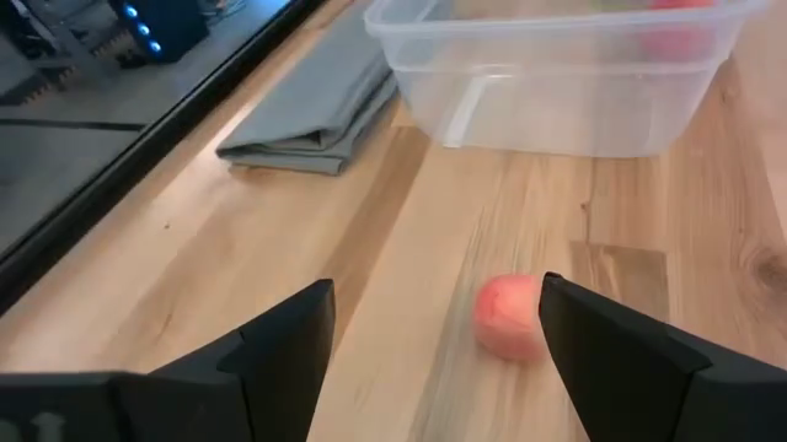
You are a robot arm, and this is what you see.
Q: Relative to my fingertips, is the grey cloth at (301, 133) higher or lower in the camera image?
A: higher
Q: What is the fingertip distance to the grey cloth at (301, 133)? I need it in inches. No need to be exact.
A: 7 in
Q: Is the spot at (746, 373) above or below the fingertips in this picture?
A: below
